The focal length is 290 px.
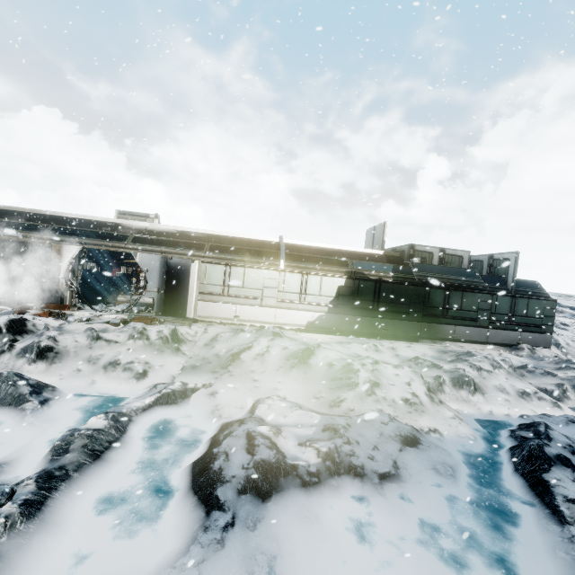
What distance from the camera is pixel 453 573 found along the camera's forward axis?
3871 millimetres

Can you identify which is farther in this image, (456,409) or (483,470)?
(456,409)

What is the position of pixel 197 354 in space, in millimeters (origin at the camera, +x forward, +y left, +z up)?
(10164, 3192, -2366)

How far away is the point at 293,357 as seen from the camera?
9.61 meters

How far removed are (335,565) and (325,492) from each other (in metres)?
1.09

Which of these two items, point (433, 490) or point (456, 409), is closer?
point (433, 490)

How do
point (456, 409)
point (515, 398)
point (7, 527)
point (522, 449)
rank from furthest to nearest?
point (515, 398) > point (456, 409) > point (522, 449) > point (7, 527)

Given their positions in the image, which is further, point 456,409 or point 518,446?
point 456,409

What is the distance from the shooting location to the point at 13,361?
7969 mm

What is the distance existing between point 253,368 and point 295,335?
4153mm

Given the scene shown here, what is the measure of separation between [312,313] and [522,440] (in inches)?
333

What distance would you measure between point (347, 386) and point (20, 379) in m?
8.20

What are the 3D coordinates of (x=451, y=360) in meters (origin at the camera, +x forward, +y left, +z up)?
(10.94, -6.24, -2.79)

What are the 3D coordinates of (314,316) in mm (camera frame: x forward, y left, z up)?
(13695, -1305, -1391)

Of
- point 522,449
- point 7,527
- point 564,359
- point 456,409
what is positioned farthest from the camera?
point 564,359

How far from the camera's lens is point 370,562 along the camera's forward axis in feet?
12.8

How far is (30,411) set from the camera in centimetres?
615

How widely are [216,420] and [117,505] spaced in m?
2.48

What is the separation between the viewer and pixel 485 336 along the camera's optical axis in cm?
1455

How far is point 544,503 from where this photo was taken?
498 centimetres

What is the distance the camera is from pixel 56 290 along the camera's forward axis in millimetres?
12398

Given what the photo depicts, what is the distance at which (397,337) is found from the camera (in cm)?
1412

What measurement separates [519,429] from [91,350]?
12.4 meters
